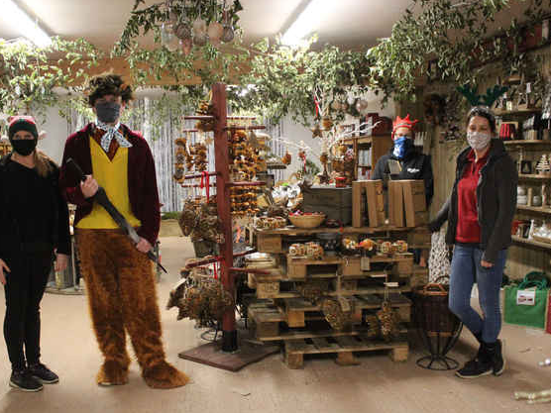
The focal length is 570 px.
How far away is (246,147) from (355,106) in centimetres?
339

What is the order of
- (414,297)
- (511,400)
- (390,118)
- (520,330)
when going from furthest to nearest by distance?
(390,118) → (520,330) → (414,297) → (511,400)

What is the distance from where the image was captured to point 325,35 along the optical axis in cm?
655

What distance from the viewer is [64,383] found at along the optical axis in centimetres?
348

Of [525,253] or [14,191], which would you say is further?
[525,253]

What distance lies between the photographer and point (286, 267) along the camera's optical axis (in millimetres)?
3875

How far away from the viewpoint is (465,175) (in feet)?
11.8

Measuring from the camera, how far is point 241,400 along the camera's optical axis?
323 centimetres

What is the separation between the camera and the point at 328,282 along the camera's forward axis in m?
3.92

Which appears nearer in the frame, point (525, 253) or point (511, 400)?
point (511, 400)

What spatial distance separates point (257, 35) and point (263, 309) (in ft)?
12.6

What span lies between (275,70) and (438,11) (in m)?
2.55

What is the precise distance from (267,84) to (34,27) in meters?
2.64

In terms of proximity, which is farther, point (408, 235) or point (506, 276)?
point (506, 276)

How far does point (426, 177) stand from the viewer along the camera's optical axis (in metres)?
5.24

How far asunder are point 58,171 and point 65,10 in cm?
255

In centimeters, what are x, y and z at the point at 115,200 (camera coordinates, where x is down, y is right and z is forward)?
(-3, -93, 331)

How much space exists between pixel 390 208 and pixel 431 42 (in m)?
1.60

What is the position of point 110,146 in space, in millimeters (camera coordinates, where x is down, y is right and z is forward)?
(-349, -954, 3293)

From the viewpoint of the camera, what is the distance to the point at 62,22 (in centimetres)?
576

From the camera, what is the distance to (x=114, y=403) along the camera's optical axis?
3.18 meters

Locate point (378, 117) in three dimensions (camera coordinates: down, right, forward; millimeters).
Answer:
(-1281, 1472, 8341)

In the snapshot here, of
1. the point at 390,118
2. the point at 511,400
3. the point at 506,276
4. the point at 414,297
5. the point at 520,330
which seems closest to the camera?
the point at 511,400
